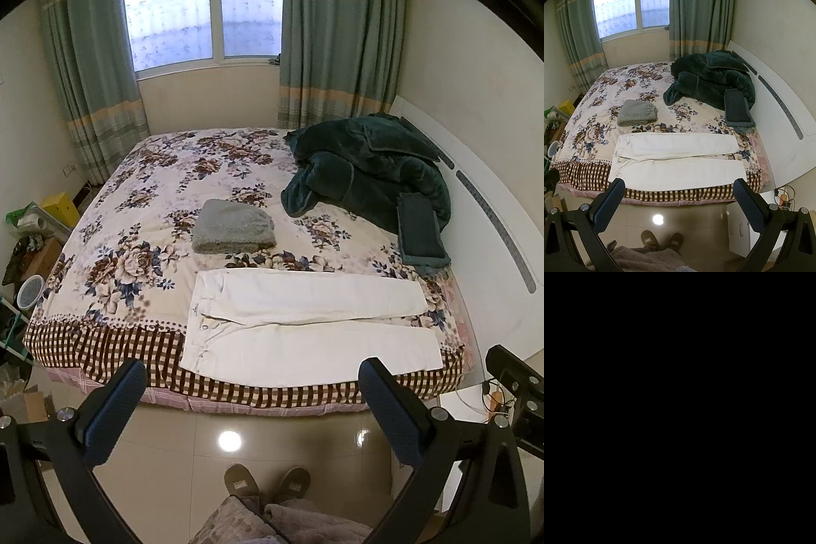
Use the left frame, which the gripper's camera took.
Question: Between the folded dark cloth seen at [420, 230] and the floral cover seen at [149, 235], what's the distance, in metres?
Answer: 1.147 m

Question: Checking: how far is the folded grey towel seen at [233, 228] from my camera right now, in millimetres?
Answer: 919 mm

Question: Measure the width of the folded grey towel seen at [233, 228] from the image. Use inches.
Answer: 11.9 in

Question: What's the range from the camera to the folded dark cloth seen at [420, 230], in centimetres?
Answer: 90.3 cm

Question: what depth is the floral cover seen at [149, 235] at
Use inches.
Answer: 39.8 in

